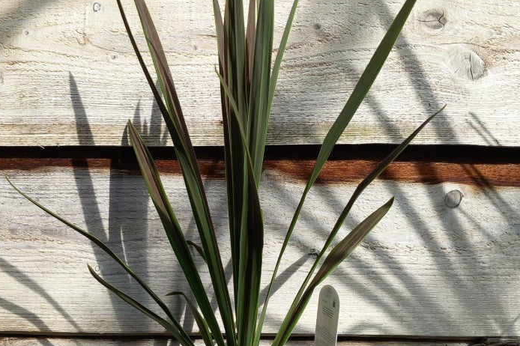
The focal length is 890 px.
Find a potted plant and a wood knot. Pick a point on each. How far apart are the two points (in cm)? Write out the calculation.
Potted plant: at (247, 224), depth ≈ 86.6 cm
Wood knot: at (467, 63), depth ≈ 101.1 cm
Difference across the image ≈ 30.5 cm
Depth difference = 101.1 - 86.6 = 14.5 cm
Straight-line distance = √(difference across the image² + depth difference²) = √(30.5² + 14.5²) = 33.8 cm
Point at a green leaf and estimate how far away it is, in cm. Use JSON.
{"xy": [346, 118], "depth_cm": 84.0}
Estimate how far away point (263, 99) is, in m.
0.875
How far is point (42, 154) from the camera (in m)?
1.028
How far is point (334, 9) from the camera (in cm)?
101.5
